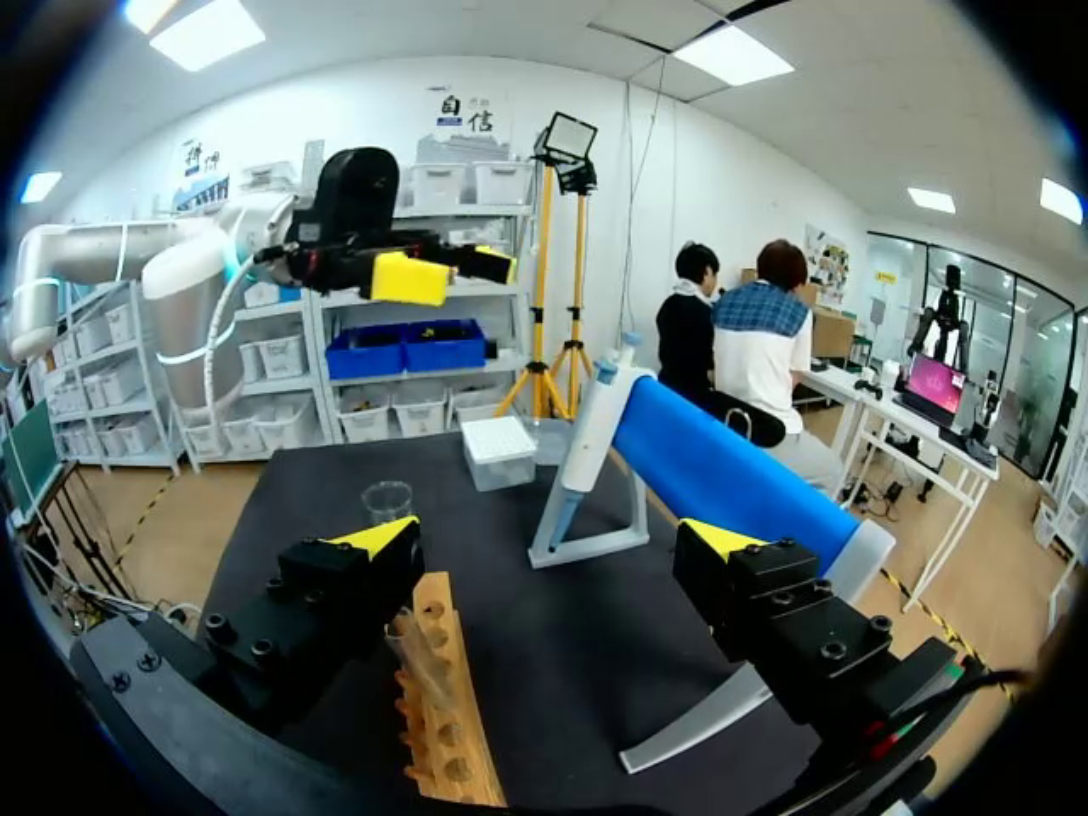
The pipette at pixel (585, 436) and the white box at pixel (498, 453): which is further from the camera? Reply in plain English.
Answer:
Of the two, the pipette at pixel (585, 436) and the white box at pixel (498, 453), the farther is the white box.
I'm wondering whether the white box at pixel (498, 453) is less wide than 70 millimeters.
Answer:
No
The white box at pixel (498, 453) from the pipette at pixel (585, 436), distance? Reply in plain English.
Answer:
The distance of the white box at pixel (498, 453) from the pipette at pixel (585, 436) is about 28.4 centimeters.
